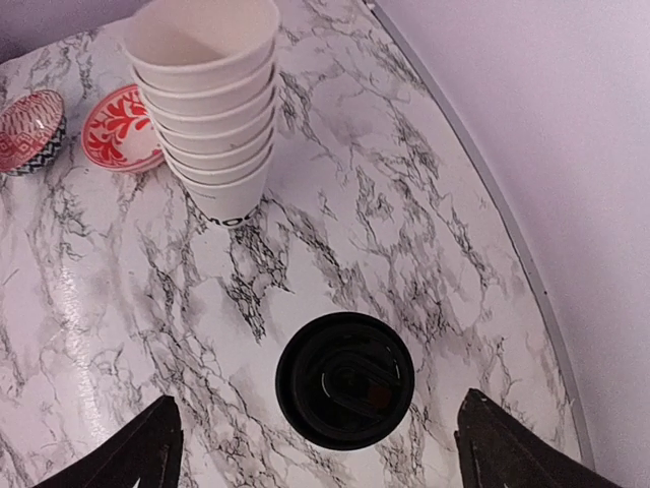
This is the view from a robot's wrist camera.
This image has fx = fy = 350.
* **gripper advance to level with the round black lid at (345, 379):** 8 centimetres.
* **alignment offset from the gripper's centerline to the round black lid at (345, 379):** 2 centimetres right / 7 centimetres down.
